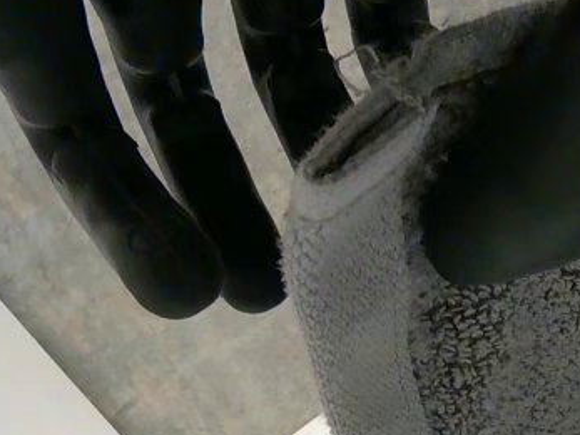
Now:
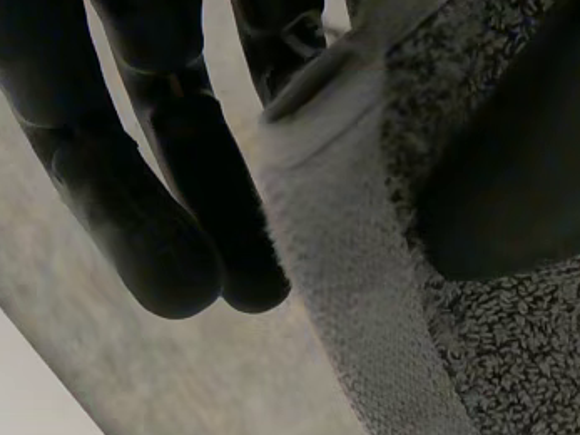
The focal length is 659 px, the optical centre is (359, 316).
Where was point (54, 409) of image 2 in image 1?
out of view
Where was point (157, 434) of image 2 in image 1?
[95, 343]
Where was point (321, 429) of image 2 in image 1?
[266, 339]
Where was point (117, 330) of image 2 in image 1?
[48, 233]
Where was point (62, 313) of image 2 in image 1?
out of view
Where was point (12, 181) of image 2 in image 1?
out of view
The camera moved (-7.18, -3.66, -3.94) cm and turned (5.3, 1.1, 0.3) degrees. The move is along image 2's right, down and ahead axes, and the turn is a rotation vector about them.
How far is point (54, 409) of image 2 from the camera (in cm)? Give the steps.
In image 1: out of view, so can't triangulate
Depth by eye ≈ 64.3 cm
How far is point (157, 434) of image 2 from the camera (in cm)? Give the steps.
In image 1: (95, 343)
Lens distortion: small
Without the rotation = (95, 343) rotated by (-5.3, -1.1, -0.3) degrees = (78, 406)
Disparity in x = 78 − 157 = -79 px
Pixels from centre = 78 − 359 = -281 px
Depth = (focal length × move right − pixels from centre × move ahead) ÷ disparity = (659 × (-7.18) − (-281) × (-3.94)) ÷ (-79) = (-4731.62 − 1107.14) ÷ (-79) = -5838.76 ÷ (-79) = 73.9 cm
